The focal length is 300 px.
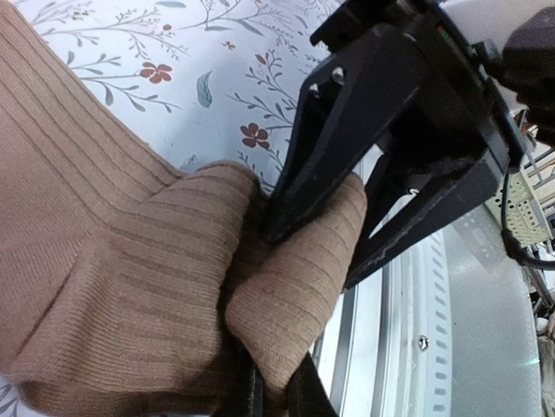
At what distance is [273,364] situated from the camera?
0.231 ft

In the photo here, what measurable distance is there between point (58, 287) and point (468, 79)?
0.143 meters

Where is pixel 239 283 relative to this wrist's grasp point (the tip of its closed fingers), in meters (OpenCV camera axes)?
(-0.012, -0.025, 0.003)

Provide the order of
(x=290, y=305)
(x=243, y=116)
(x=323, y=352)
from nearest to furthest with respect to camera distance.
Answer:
(x=290, y=305) → (x=323, y=352) → (x=243, y=116)

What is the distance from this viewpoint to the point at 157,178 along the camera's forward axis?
0.103 meters

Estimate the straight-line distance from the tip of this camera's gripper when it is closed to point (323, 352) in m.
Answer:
0.035

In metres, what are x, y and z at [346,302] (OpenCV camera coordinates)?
(0.035, 0.048, 0.138)

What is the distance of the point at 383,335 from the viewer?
0.141 m

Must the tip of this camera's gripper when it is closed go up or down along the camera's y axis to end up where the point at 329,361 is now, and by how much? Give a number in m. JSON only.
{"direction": "down", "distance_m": 0.018}

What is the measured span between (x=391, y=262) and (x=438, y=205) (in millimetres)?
88

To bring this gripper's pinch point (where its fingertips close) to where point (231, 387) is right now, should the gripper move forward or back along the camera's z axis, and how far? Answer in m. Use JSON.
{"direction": "back", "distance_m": 0.029}

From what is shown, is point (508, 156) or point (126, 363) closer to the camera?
point (126, 363)

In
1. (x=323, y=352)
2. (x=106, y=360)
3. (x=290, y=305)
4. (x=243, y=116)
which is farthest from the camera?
(x=243, y=116)

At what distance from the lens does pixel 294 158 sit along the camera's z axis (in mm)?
112

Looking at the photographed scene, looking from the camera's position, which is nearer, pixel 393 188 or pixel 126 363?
pixel 126 363

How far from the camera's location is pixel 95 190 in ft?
0.280

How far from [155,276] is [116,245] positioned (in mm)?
16

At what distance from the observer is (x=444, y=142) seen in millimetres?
106

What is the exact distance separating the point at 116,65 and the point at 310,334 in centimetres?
14.4

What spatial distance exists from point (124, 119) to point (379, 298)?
0.157 m

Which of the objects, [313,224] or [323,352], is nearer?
[313,224]

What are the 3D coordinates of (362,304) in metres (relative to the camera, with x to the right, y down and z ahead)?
(0.046, 0.052, 0.143)

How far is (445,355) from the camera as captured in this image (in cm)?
16.4

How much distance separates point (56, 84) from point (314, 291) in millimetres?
121

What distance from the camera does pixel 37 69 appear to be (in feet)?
0.275

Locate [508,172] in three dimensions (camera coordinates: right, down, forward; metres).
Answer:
(0.104, -0.014, 0.103)

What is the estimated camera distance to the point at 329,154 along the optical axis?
3.36 inches
